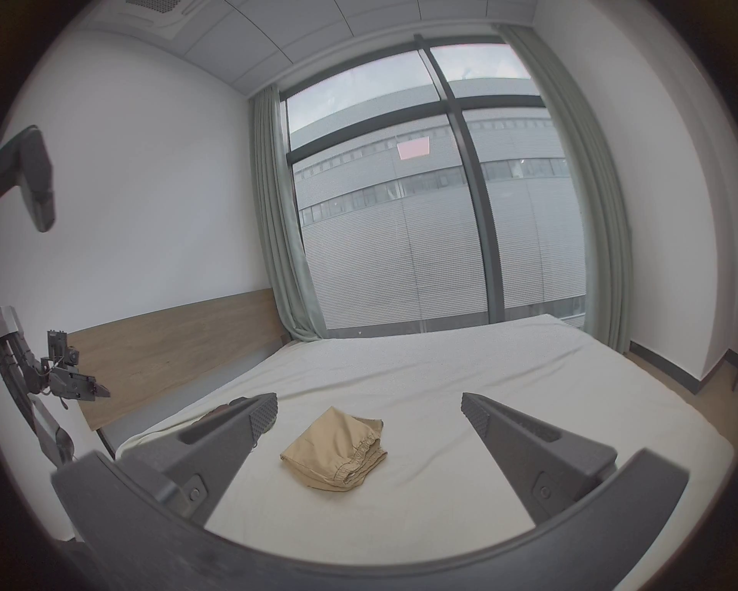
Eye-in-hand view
| lens-to-spot at pixel (419, 298) distance | 1.45 m |
| depth of the spot at pixel (304, 258) | 1.49 m |
| distance the spot at pixel (346, 295) to the spot at pixel (292, 402) | 0.96 m |
| measured depth of the spot at pixel (534, 356) | 0.68 m |
| the spot at pixel (386, 177) camera depth | 1.38 m |
| the spot at pixel (207, 255) z-depth | 1.06 m |
| distance between the spot at pixel (207, 255) and the spot at pixel (386, 177) | 1.38 m |
